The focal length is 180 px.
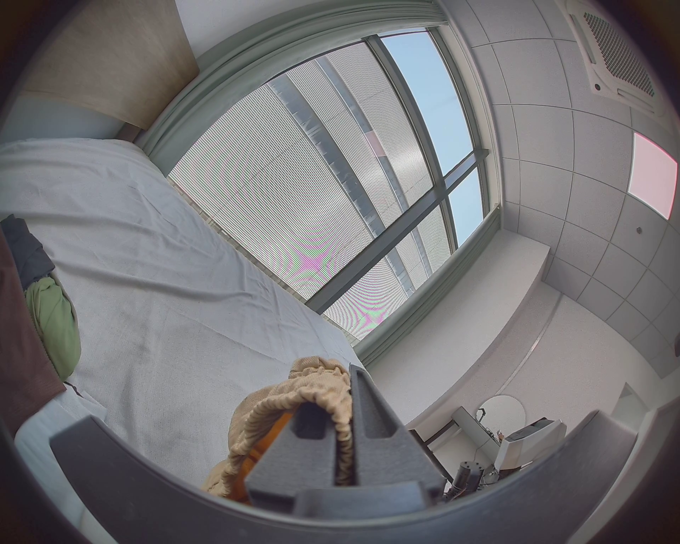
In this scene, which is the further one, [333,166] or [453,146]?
[453,146]

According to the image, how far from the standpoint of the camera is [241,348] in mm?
429

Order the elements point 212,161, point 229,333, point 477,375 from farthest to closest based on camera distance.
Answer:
point 477,375 > point 212,161 > point 229,333

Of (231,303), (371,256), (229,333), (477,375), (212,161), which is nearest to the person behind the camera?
(229,333)

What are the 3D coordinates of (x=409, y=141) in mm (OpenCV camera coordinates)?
(574, -1086, 1264)

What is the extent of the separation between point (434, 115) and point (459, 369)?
2435 millimetres

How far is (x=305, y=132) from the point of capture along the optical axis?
94.0 cm

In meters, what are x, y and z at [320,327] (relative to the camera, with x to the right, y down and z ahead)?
(-0.130, 0.363, 1.184)

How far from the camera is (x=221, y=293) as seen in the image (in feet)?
1.726

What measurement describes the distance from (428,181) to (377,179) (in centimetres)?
63.2

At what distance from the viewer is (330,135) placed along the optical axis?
3.316 ft

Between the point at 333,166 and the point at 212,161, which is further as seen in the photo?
the point at 333,166

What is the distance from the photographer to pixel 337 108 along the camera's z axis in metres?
0.939

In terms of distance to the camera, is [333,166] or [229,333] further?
[333,166]

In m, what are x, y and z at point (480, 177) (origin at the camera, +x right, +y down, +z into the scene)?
(1.765, -1.181, 1.785)

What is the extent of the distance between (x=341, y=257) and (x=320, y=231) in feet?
0.982

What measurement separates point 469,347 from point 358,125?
7.180 feet

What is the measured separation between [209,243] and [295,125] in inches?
32.78

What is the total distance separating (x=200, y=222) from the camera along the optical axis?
72.1 cm

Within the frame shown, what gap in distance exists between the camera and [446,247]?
6.362ft

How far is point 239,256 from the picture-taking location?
890 mm

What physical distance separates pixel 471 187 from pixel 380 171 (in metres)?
1.387

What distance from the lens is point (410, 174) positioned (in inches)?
55.44
